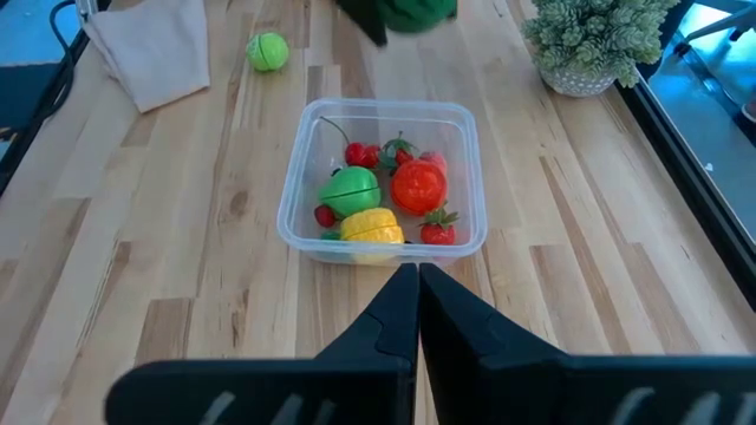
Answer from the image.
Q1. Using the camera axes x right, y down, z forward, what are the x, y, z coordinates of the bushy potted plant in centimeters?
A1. (22.5, -18.9, 40.3)

